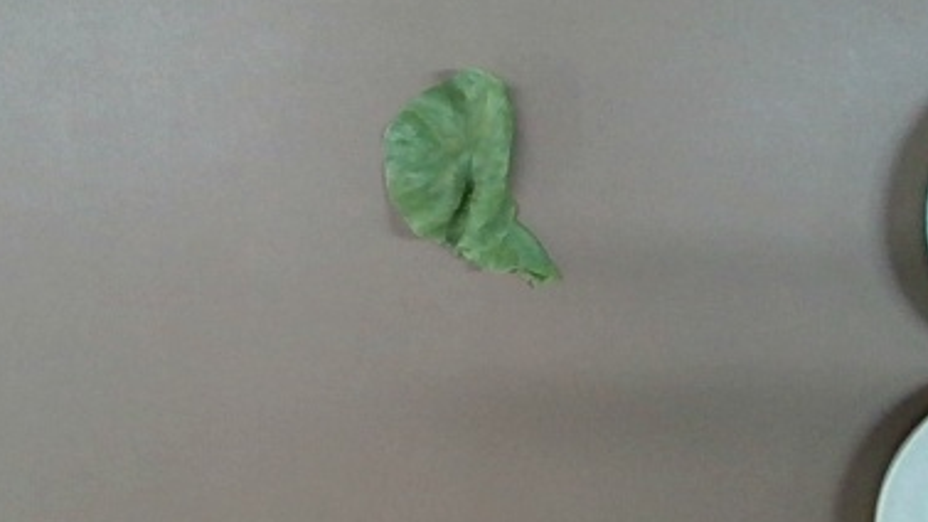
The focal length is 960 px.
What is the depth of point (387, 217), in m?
0.609
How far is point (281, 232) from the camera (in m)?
0.611
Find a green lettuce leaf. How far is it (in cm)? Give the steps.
Position in the image: (449, 141)
Edges: (433, 89), (483, 269)
Size in the image = sqrt((483 - 433)**2 + (269 - 89)**2) = 187 px
True size ~ 11.6 cm
Distance from the camera = focal length * true size / size in the image = 960 * 11.6 / 187 = 59.6 cm
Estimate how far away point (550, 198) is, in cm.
60.5
